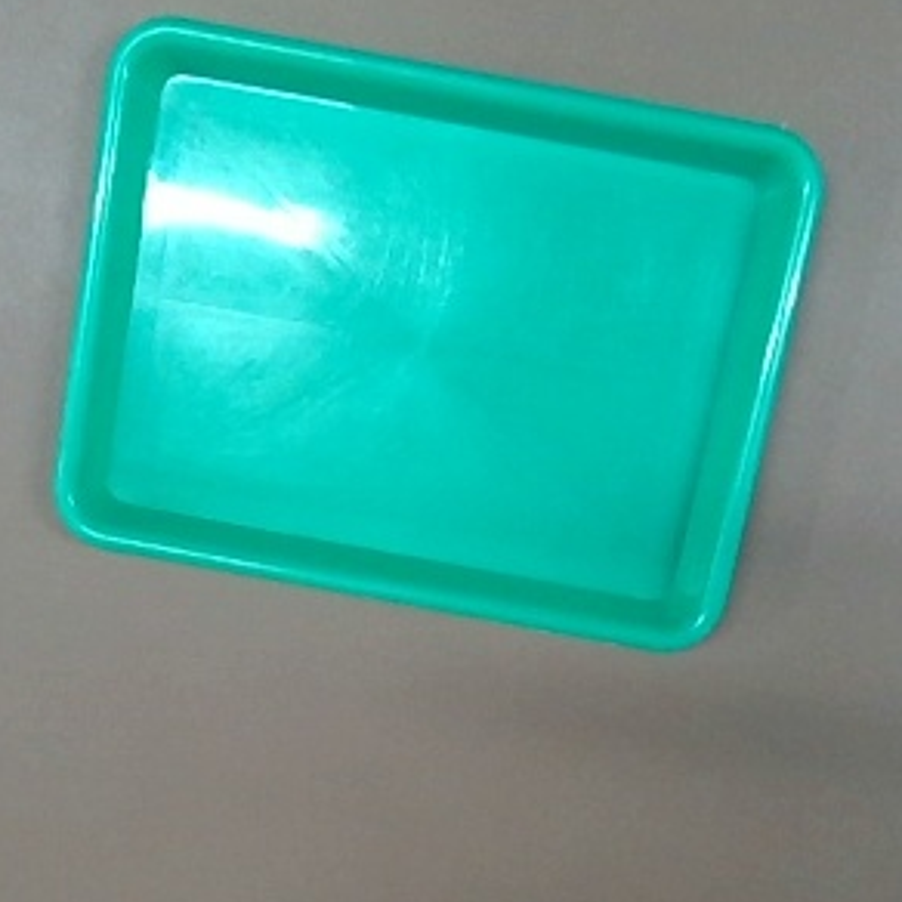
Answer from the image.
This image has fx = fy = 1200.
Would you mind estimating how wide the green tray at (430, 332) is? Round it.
34cm

